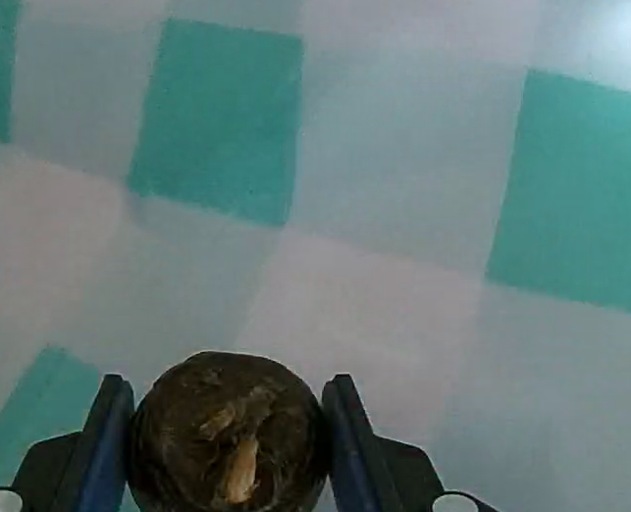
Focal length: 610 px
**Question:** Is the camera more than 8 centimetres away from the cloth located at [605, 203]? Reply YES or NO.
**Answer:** YES.

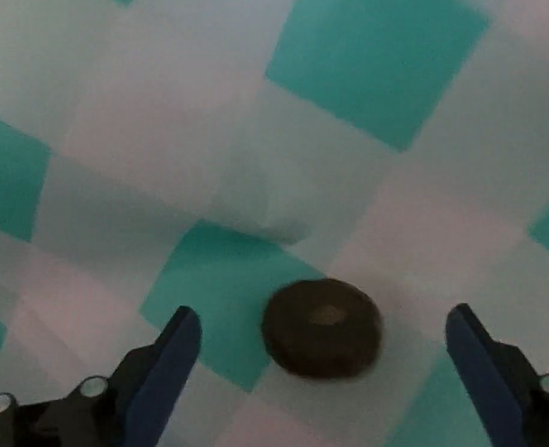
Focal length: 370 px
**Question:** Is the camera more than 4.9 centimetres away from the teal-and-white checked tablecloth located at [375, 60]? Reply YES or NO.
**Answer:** YES.

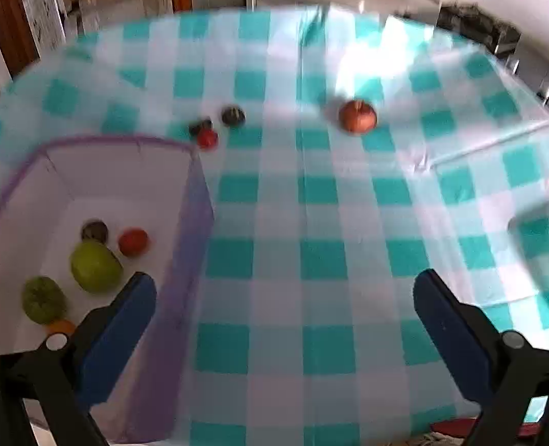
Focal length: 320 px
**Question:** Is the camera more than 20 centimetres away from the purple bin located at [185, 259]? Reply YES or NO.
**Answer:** YES.

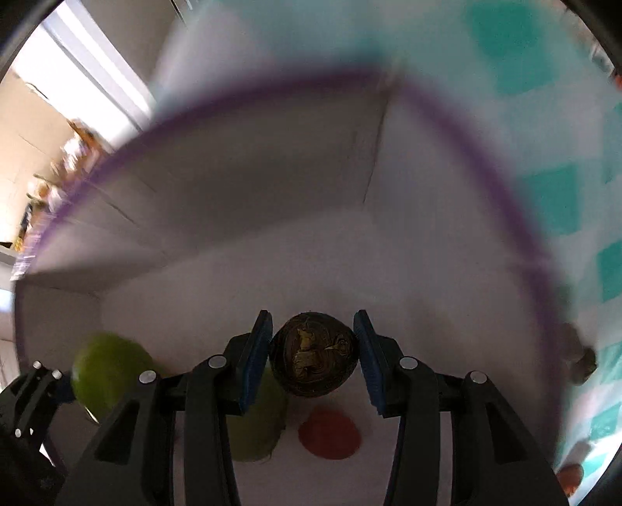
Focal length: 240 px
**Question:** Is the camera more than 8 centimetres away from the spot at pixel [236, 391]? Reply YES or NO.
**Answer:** NO.

